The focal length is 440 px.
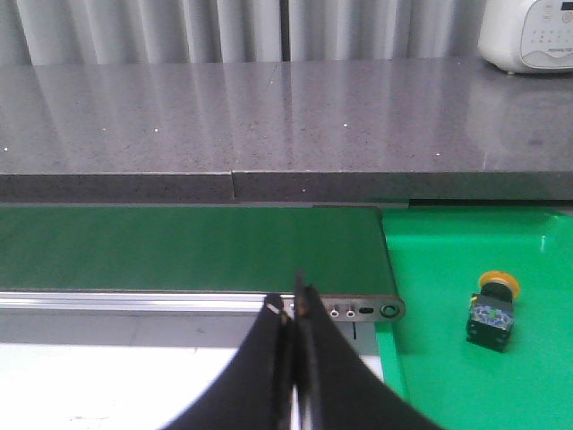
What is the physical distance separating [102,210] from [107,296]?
155 mm

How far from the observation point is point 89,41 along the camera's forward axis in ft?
3.768

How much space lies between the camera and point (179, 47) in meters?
1.144

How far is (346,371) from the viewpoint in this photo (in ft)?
0.251

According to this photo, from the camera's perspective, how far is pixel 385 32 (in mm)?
1084

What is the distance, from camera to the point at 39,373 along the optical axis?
0.411 meters

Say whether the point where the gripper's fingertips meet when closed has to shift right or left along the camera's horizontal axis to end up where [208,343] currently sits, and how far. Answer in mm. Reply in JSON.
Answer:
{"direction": "left", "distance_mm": 77}

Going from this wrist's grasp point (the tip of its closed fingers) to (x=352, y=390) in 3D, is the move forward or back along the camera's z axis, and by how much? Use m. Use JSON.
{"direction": "back", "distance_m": 0.046}

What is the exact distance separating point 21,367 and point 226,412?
441mm

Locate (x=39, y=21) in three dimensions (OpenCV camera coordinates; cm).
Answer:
(-61.1, -45.7, 111.4)

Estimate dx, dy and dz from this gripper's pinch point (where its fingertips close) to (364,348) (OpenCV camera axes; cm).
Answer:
(7.5, 10.5, 30.7)

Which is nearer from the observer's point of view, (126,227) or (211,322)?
(211,322)

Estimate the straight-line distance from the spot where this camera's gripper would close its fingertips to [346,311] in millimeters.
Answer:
282

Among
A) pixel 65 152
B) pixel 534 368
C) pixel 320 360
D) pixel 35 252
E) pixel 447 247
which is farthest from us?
pixel 65 152

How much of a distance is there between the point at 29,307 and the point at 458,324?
16.16 inches

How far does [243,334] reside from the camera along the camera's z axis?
1.458ft

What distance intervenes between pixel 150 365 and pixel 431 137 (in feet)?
1.536

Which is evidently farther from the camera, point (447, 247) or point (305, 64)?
point (305, 64)

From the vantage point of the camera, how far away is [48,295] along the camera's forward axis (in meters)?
0.406

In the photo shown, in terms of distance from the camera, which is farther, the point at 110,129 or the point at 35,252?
the point at 110,129

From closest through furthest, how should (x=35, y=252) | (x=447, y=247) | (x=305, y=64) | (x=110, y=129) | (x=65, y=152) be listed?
(x=35, y=252) < (x=447, y=247) < (x=65, y=152) < (x=110, y=129) < (x=305, y=64)

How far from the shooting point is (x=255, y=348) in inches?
3.33

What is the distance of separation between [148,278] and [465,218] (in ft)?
1.280

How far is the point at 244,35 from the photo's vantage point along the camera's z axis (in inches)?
44.35

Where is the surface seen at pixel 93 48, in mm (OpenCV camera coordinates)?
(-493, -404, 1154)

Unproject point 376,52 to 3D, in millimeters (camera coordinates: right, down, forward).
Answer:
(234, -383, 1114)

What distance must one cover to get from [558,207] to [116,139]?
61.4cm
